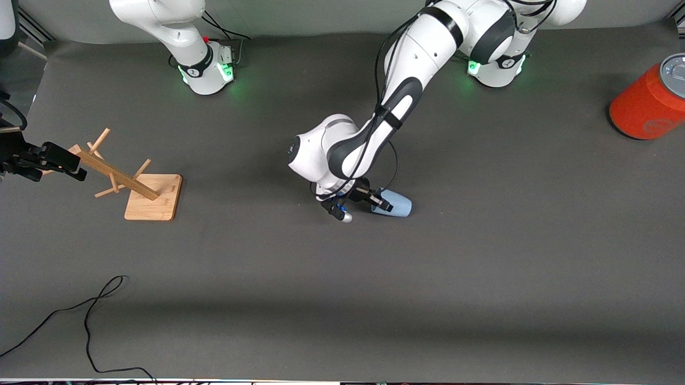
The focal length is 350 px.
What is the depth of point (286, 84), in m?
1.262
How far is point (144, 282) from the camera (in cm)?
103.3
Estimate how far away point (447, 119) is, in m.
1.192
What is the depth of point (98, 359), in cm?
96.8
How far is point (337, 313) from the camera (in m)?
0.989
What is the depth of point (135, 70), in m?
1.321
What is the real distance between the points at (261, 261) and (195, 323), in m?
0.245
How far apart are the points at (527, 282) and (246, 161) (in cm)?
93.7
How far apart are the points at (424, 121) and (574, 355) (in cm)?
80.1
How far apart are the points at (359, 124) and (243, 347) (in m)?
0.777
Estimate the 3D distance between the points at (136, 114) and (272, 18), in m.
0.603
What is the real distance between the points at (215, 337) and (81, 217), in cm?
60.5
